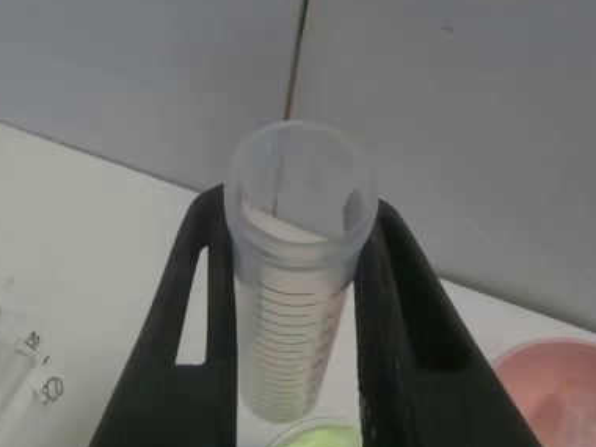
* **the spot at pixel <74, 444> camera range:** 0.296 meters
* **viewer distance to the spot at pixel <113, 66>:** 0.357 meters
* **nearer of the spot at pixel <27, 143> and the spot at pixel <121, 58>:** the spot at pixel <121, 58>
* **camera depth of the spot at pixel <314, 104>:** 0.329 meters
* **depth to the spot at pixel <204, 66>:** 0.333 meters
